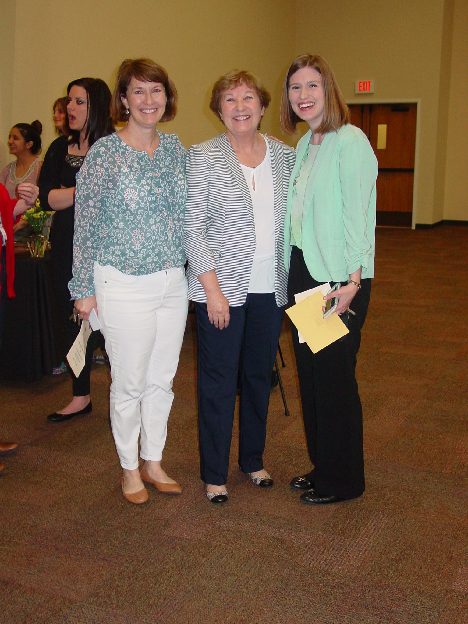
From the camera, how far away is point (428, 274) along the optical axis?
7258 millimetres

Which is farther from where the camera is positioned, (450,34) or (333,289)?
(450,34)

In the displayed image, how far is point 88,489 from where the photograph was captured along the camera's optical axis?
251cm

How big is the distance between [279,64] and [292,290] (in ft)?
32.2

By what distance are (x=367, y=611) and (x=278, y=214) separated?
1.32m

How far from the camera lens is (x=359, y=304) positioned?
7.21 feet

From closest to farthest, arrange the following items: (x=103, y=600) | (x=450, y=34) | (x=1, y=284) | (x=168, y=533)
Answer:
(x=103, y=600), (x=168, y=533), (x=1, y=284), (x=450, y=34)

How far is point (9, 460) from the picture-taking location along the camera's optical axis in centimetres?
279

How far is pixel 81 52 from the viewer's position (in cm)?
604

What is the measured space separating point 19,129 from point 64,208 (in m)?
2.25

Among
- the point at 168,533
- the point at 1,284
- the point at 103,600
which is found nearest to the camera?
the point at 103,600

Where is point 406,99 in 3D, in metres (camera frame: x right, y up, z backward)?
(3.11, 3.82, -11.11)

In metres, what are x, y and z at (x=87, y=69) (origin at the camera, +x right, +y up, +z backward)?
(-1.47, 2.42, -6.18)

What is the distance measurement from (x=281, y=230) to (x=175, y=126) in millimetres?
6019

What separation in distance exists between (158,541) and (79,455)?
84cm

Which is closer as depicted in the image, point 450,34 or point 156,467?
point 156,467

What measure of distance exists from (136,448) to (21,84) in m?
4.12

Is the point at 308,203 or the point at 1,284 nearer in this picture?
the point at 308,203

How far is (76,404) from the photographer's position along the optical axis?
329cm

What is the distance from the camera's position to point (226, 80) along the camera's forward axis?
2.15 meters

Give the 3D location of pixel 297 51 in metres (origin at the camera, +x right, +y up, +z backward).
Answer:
(1.20, 4.93, -11.69)

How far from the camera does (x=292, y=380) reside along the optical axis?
3.83 m

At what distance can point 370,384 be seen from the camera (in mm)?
3732
